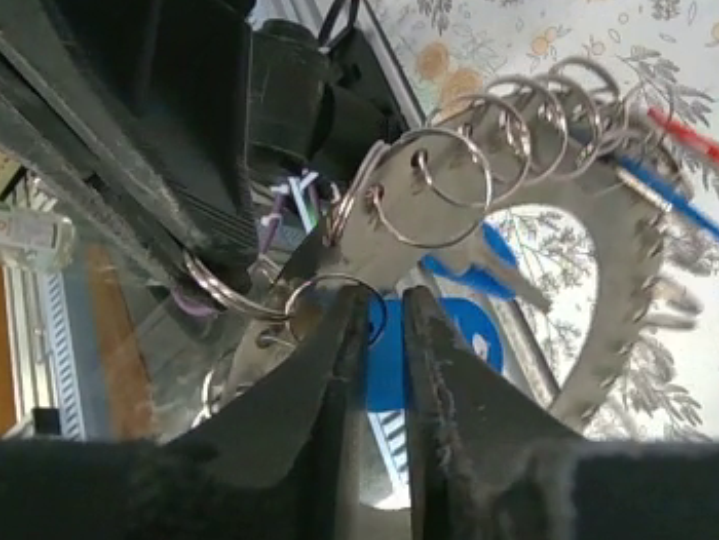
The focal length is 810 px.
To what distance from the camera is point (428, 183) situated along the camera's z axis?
0.16 m

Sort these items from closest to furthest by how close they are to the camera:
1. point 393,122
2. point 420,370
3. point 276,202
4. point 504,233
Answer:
point 420,370, point 504,233, point 393,122, point 276,202

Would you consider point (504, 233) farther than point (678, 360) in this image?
Yes

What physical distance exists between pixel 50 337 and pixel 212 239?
2.630ft

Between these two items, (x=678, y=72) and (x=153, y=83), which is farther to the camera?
(x=678, y=72)

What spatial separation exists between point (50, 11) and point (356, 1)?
50.6cm

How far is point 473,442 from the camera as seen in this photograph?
7.8cm

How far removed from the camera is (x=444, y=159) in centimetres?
16.1

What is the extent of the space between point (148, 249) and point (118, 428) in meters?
0.67

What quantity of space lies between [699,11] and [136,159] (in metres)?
0.39

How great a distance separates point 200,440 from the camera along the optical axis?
7.7cm

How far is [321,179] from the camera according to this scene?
62.6 centimetres

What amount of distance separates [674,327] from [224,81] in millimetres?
308

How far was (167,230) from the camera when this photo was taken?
0.14m

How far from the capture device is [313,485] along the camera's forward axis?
70 mm

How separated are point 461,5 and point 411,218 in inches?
16.96

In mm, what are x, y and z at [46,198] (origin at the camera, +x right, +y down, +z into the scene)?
(-364, -85, 944)

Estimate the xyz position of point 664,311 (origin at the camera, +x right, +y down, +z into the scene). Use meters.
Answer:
(0.161, 0.021, 0.420)

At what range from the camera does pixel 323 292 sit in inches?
6.10

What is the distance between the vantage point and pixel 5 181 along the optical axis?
998mm

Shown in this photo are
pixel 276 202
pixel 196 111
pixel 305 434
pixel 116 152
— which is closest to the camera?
pixel 305 434

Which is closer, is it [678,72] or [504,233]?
[678,72]

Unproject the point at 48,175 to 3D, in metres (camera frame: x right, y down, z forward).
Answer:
(-0.056, -0.017, 0.144)
